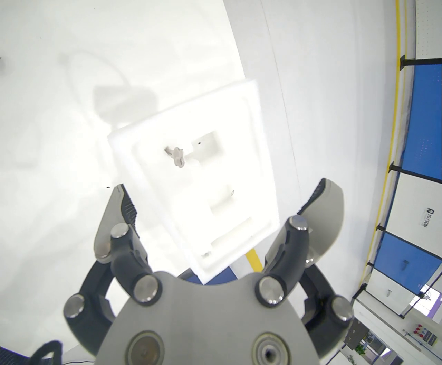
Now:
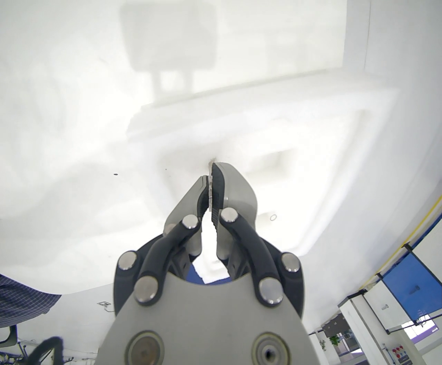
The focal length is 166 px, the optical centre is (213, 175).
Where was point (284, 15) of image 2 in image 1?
[201, 64]
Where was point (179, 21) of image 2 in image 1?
[140, 74]
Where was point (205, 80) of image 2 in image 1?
[162, 106]
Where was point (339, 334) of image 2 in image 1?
[361, 341]
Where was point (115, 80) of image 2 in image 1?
[102, 113]
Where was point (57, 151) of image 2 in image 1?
[54, 174]
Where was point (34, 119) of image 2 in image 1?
[37, 148]
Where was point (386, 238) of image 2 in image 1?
[358, 226]
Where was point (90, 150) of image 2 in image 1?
[82, 169]
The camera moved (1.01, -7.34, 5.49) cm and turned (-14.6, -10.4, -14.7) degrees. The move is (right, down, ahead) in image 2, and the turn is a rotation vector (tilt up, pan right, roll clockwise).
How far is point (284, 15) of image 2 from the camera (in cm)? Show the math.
Match in image 1: (201, 64)
Lens distortion: too large to triangulate
Depth by eye ≈ 12.0 cm
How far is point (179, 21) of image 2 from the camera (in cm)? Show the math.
Match in image 1: (140, 74)
Lens distortion: too large to triangulate
Depth by eye ≈ 11.5 cm
